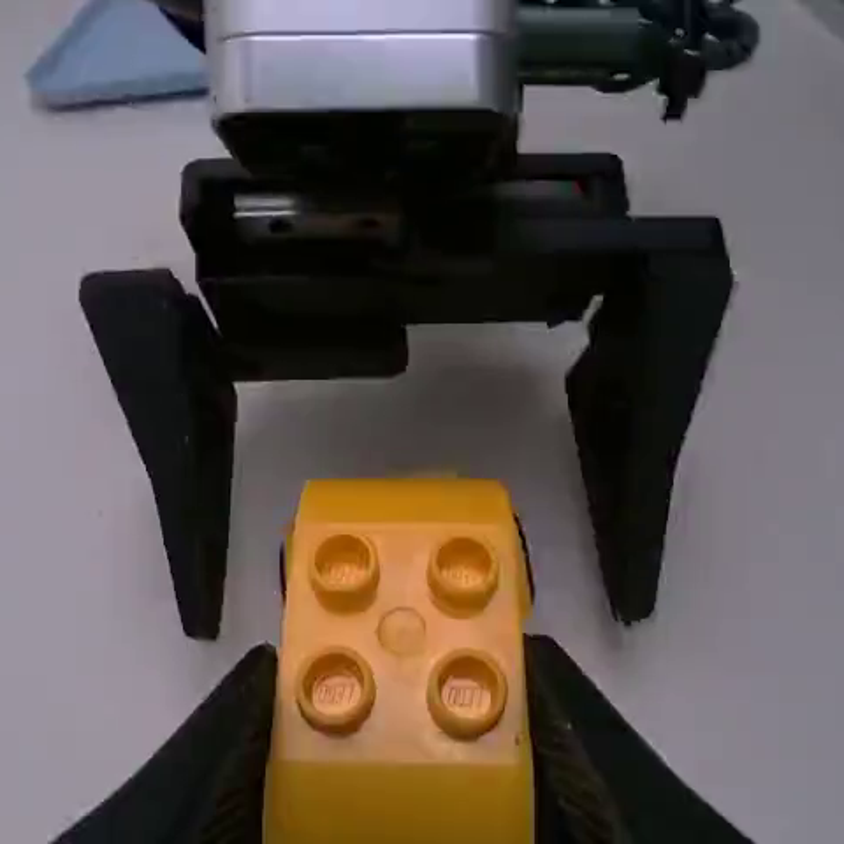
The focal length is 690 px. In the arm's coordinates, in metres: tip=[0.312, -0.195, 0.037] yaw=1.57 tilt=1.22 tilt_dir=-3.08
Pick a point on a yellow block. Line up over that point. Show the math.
Yellow block: at (403, 728)
Spot straight below the gripper: (403, 677)
Offset right in the picture ≈ 0.001 m
Offset up in the picture ≈ -0.010 m
Picture right, in the arm's axes = (cos(yaw), sin(yaw)) = (cos(1.57), sin(1.57)) = (0.001, 1.000)
Picture up, in the arm's axes = (-sin(yaw), cos(yaw)) = (-1.000, 0.001)
Move = offset right × picture right + offset up × picture up = 0.001 × (0.001, 1.000) + (-0.010) × (-1.000, 0.001) = (0.010, 0.001) m
Target = tip + move = (0.312, -0.195) + (0.010, 0.001) = (0.322, -0.194) m
Distance to move = √(0.010² + 0.001²) = 0.010 m
Lined up before moving (within 0.02 m)? 0.010 < 0.02, so yes
